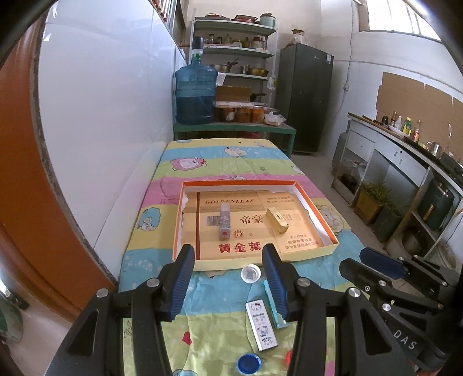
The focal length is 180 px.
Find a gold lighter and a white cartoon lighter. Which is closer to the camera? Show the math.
Gold lighter: at (277, 220), depth ~ 35.1 cm
White cartoon lighter: at (262, 325), depth ~ 19.6 cm
Compare the depths: 19.6 < 35.1
Closer to the camera: white cartoon lighter
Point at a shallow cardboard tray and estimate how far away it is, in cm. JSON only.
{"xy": [301, 222], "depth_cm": 37.3}
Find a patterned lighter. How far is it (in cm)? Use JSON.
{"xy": [225, 221], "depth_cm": 33.6}
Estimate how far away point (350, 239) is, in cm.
33.9
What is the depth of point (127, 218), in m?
0.321
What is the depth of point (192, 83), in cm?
86.4
